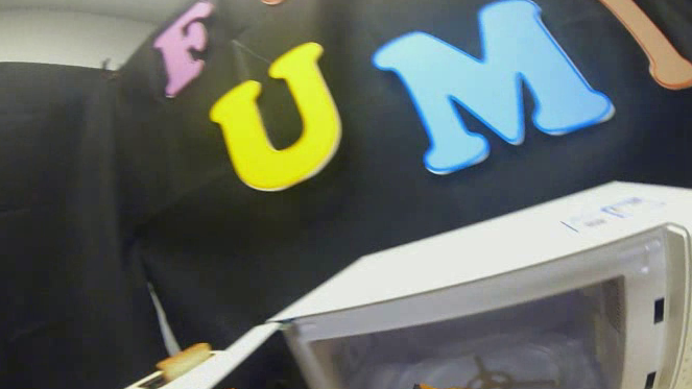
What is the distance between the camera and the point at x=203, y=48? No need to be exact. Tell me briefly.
The point at x=203, y=48 has a depth from the camera of 77 cm.
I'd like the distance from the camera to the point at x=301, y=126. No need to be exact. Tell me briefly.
In camera coordinates, the point at x=301, y=126 has a depth of 64 cm.
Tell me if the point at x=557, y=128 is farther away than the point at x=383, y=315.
yes
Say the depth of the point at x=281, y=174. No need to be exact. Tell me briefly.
From the viewpoint of this photo, the point at x=281, y=174 is 65 cm away.
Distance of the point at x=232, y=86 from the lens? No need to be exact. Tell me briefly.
The distance between the lens and the point at x=232, y=86 is 72 cm.
